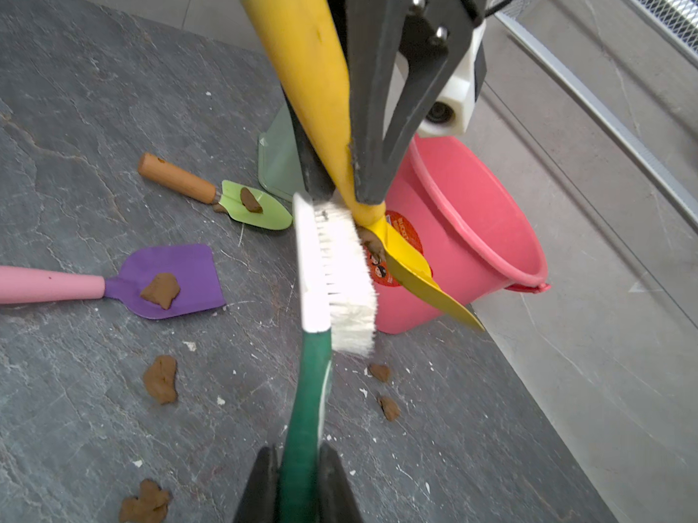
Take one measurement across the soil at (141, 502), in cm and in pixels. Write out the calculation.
Actual size: about 2.8 cm
Edges: (125, 498), (167, 509)
Apparent size = sqrt((167 - 125)^2 + (509 - 498)^2) = 43 px
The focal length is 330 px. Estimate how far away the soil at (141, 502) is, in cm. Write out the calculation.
Depth = focal length * actual size / apparent size = 330 * 2.8 / 43 = 21.5 cm
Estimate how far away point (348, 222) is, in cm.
13.9
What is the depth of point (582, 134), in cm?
49.8
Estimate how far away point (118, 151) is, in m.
0.353
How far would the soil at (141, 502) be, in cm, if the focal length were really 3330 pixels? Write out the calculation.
Depth = focal length * actual size / apparent size = 3330 * 2.8 / 43 = 216.8 cm
